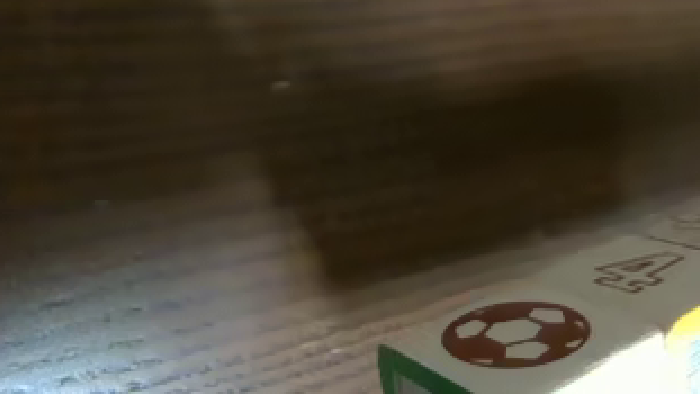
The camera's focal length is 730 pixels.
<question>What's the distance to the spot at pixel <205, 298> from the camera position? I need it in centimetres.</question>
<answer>12.9 centimetres</answer>
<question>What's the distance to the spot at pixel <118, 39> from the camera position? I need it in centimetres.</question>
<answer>11.5 centimetres</answer>
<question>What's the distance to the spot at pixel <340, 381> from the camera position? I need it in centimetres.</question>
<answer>14.5 centimetres</answer>
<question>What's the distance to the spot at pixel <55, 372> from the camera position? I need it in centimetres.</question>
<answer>12.0 centimetres</answer>
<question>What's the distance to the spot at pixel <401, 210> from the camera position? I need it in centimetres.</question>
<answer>14.4 centimetres</answer>
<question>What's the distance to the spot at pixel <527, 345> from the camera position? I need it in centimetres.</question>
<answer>9.9 centimetres</answer>
